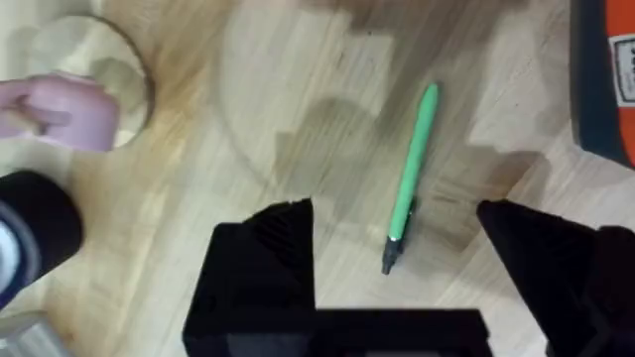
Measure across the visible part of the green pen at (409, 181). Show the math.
Actual size ≈ 14.6 cm
Opposite edges: (386, 274), (434, 84)
Size in pixels = √((434 - 386)² + (274 - 84)²) = 196 px
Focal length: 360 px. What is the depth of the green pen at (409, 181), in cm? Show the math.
Depth = focal length · actual size / size in pixels = 360 · 14.6 / 196 = 26.8 cm
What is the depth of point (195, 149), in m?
0.286
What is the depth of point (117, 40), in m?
0.259
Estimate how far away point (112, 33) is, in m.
0.258
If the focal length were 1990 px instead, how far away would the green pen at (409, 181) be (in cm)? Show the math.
Depth = focal length · actual size / size in pixels = 1990 · 14.6 / 196 = 148.2 cm
